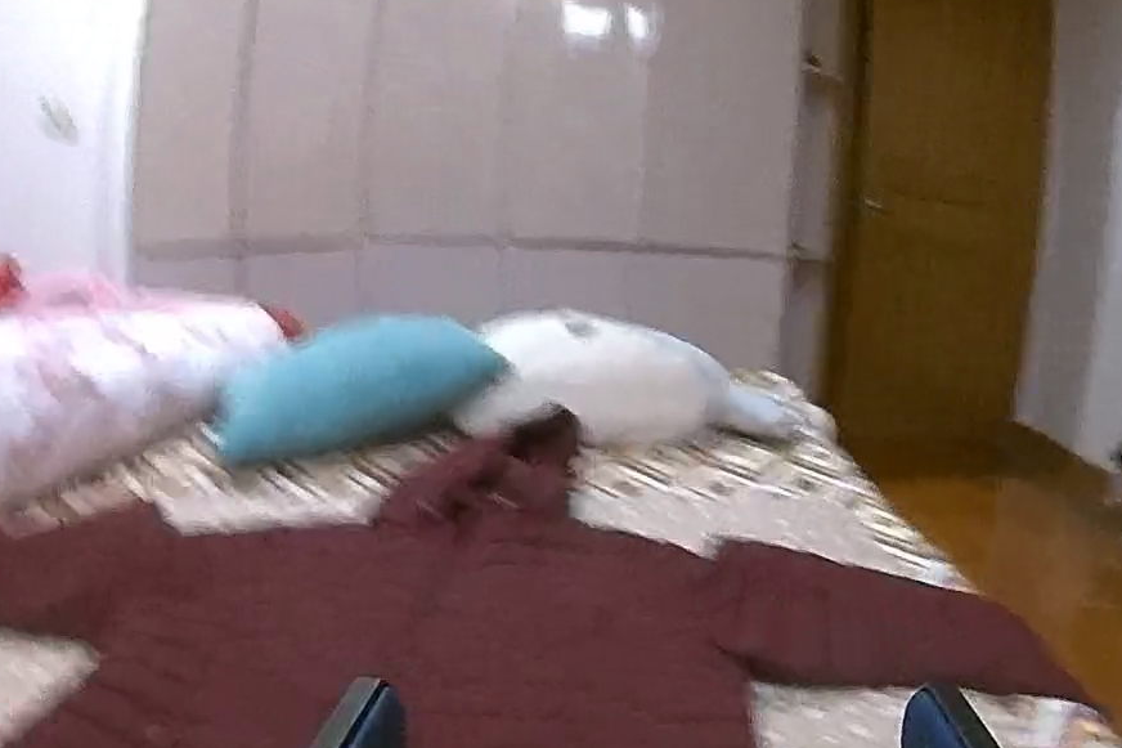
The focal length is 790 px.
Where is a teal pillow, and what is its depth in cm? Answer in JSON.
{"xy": [363, 377], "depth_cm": 100.3}
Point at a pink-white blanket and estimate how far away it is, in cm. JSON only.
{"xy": [49, 377], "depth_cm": 78.6}
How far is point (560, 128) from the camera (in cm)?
212.0
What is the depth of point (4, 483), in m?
0.71
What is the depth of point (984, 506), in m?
2.55
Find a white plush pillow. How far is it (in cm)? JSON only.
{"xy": [636, 384], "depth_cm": 110.4}
